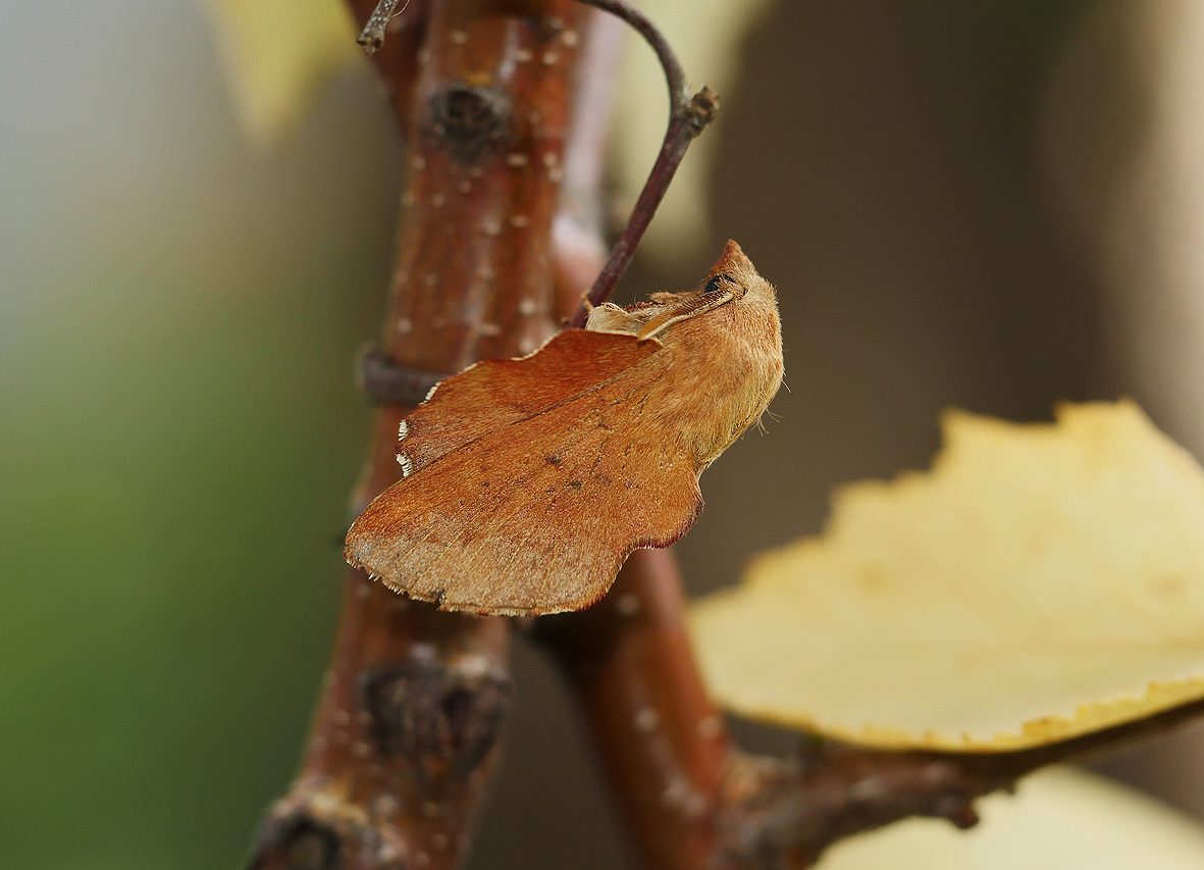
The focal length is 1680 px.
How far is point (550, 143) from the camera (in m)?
0.095
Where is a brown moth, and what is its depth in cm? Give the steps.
Position in the image: (574, 451)
Edge pixels: (383, 581), (777, 310)
Span in pixels = sqrt((777 - 383)^2 + (581 - 310)^2) = 478 px
Actual span ≈ 2.0 cm
Depth = focal length * actual span / span in pixels = 1680 * 2.0 / 478 = 7.0 cm
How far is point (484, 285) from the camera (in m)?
0.096
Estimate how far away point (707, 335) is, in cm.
7.2
